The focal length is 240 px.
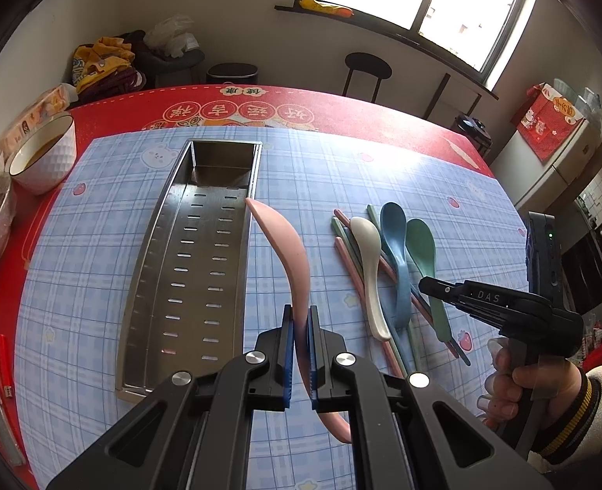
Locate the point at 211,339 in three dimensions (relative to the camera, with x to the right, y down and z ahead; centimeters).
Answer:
(-7.7, 8.0, 18.4)

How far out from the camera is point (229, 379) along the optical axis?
6.3cm

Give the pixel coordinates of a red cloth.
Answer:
(544, 119)

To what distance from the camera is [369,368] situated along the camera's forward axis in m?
0.069

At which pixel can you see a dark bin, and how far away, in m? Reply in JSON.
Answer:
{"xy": [231, 73], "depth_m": 0.813}

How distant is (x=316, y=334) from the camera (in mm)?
92

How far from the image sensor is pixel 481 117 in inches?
47.77

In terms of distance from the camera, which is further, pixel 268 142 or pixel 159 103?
pixel 159 103

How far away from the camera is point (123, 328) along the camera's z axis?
133mm

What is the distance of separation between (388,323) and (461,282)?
147 millimetres

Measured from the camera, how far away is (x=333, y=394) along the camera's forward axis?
63mm

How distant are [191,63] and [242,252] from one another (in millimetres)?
990

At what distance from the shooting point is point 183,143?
0.306m

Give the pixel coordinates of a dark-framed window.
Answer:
(437, 9)

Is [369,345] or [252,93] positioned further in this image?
[252,93]

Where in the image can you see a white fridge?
(554,162)

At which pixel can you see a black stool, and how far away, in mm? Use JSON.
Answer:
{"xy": [367, 68], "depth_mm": 928}

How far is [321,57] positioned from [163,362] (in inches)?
51.22

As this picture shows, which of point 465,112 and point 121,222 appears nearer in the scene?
point 121,222

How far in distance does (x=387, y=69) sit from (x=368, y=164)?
98.4 centimetres

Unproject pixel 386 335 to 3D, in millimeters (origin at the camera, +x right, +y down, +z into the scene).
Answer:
(76, 81, 194)

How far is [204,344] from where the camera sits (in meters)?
0.180
